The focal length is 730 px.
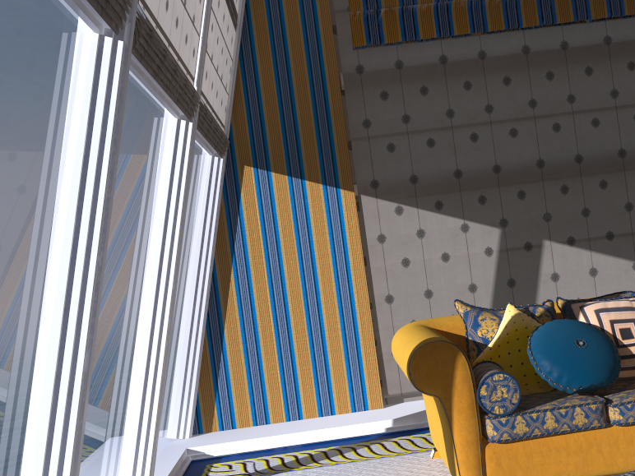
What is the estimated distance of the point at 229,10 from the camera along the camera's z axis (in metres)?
5.11

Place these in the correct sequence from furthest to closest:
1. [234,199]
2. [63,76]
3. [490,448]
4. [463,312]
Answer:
[63,76] → [234,199] → [463,312] → [490,448]

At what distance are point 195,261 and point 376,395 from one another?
67.8 inches

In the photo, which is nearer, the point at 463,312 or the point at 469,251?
the point at 463,312

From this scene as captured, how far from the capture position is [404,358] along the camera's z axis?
3734 millimetres

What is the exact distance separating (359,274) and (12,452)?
20.1m

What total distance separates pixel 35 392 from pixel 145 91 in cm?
1944

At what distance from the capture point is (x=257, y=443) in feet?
17.0

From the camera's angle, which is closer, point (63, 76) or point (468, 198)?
point (468, 198)

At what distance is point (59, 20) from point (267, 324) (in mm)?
21832

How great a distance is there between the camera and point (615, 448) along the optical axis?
350cm

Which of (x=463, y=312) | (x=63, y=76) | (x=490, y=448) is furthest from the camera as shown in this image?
(x=63, y=76)

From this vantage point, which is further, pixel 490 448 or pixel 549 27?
pixel 549 27

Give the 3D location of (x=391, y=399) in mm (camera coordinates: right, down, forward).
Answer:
(582, 1280, 5708)

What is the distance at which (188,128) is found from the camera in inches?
163

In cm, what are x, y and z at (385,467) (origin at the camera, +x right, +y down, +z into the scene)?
(41, 137, 432)

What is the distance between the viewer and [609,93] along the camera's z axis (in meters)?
5.72

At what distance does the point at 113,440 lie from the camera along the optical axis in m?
10.1

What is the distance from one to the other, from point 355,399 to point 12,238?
2001 centimetres

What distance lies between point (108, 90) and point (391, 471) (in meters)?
2.74

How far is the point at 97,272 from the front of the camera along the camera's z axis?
263cm

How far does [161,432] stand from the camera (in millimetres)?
11721

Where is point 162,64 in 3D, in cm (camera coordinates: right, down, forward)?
(-67, -75, 319)
